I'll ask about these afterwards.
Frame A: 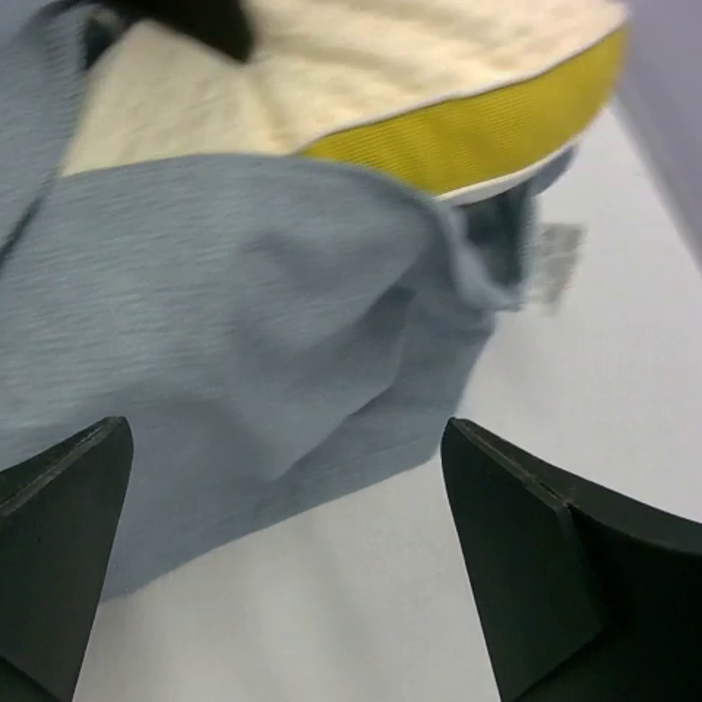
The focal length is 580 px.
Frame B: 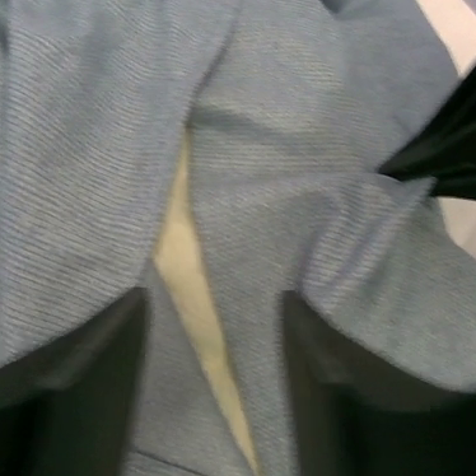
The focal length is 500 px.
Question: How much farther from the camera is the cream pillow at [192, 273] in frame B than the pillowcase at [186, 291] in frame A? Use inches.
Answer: 2.1 in

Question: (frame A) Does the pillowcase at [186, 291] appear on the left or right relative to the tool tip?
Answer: Left

